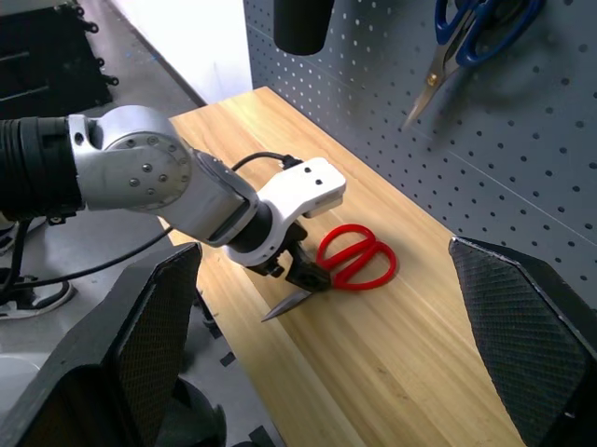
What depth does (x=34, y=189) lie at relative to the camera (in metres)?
0.204

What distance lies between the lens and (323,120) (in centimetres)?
60.6

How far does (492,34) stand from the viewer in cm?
29.0

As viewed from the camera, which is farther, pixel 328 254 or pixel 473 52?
pixel 328 254

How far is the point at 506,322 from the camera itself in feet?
0.254

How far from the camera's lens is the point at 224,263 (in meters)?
0.438

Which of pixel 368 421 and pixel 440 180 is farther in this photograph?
pixel 440 180

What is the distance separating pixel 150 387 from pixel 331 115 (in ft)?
1.816

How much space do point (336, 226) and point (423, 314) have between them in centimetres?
15.1

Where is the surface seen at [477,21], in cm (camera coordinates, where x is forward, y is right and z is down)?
(27.7, 13.9, -15.3)

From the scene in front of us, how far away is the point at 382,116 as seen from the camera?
18.93 inches

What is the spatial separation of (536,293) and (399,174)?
45.4 cm

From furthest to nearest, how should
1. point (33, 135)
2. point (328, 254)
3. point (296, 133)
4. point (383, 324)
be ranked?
1. point (296, 133)
2. point (328, 254)
3. point (383, 324)
4. point (33, 135)

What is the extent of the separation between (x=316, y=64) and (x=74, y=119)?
42.0 cm

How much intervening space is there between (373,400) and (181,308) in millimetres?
297

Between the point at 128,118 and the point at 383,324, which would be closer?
the point at 128,118

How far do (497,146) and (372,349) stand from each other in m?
0.235

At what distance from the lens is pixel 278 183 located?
329 millimetres

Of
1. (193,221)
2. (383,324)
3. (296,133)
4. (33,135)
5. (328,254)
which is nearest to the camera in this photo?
(33,135)

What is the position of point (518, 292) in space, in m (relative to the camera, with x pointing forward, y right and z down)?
(0.074, 0.045, 0.015)

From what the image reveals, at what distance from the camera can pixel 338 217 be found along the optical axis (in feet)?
1.580

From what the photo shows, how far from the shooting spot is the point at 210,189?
25.4 cm

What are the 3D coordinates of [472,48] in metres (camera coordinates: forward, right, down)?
(0.292, 0.143, -0.139)
